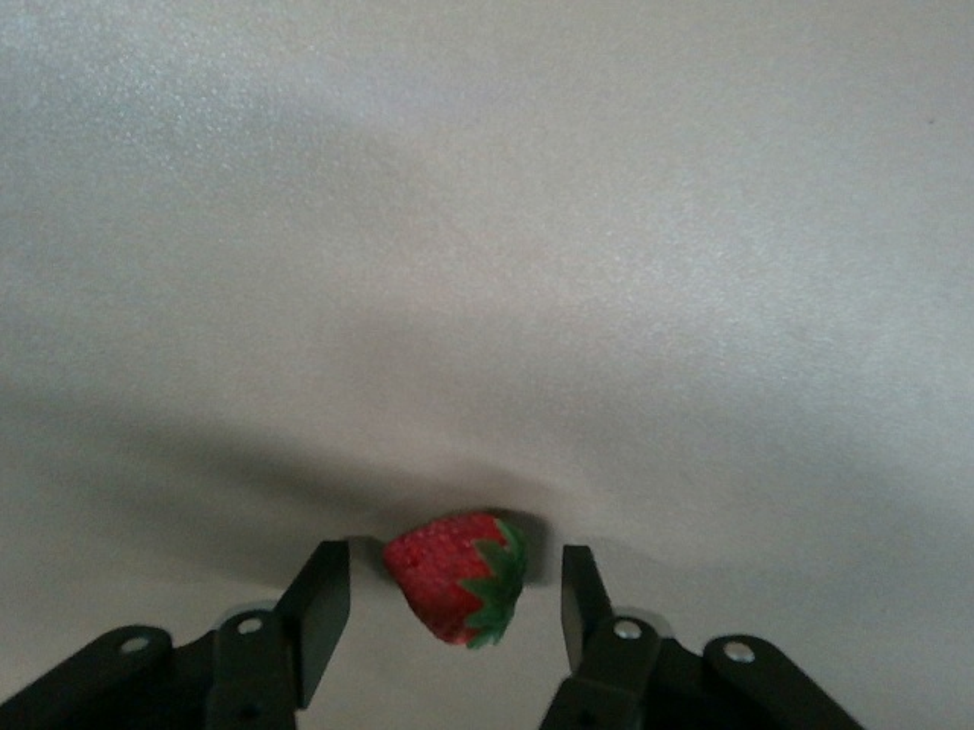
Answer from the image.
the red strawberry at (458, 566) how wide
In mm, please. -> 30 millimetres.
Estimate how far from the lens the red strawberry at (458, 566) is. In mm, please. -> 142 millimetres.
